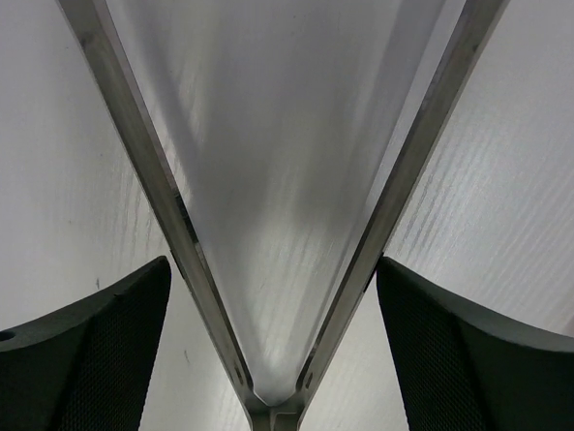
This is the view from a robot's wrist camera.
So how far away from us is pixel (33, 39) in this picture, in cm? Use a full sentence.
Looking through the camera, pixel (33, 39) is about 12.3 cm away.

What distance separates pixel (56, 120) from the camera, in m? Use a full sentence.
Measured from the camera, pixel (56, 120) is 0.134 m away.

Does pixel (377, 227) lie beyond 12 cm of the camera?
Yes

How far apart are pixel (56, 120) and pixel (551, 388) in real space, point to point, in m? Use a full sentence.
distance from pixel (56, 120) to pixel (551, 388) is roughly 0.156 m

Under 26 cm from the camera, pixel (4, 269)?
Yes

